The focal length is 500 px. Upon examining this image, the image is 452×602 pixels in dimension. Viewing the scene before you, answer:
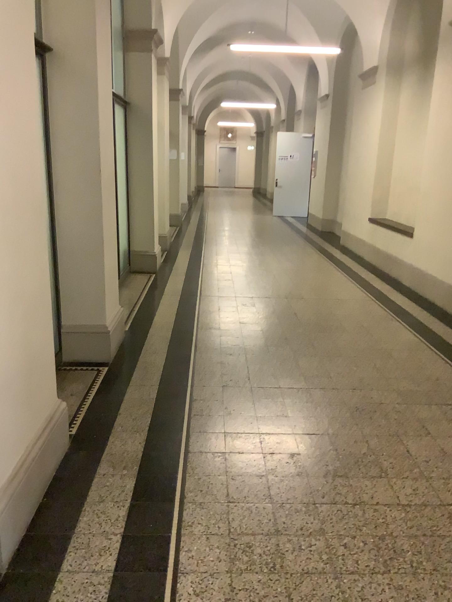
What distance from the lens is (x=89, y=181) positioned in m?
3.51

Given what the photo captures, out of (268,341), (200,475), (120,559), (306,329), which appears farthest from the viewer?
(306,329)

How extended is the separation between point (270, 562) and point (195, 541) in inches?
12.4

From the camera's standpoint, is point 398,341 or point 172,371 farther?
point 398,341

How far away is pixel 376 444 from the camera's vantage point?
279 centimetres

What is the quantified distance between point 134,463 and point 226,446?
50 cm

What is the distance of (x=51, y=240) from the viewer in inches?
142

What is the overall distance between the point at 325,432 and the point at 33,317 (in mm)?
1736

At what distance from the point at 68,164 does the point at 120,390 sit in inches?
63.3

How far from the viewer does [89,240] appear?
3.60 m

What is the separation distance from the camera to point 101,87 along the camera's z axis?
11.0 feet

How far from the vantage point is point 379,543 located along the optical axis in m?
2.06

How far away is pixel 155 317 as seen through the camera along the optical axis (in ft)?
15.5

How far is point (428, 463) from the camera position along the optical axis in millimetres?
2635

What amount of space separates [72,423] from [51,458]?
0.49 m

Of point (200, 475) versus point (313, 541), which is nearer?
point (313, 541)

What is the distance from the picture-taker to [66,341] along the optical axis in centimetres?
376

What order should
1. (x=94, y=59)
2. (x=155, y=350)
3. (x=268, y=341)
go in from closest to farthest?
(x=94, y=59)
(x=155, y=350)
(x=268, y=341)

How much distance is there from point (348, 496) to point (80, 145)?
2.76m

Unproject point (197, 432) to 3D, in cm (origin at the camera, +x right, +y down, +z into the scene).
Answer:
(-16, 79, 284)

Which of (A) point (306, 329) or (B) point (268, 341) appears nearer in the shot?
(B) point (268, 341)

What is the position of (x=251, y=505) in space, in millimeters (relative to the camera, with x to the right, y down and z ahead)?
(121, 956, 2256)

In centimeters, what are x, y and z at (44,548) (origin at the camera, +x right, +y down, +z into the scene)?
(-71, 100, 196)
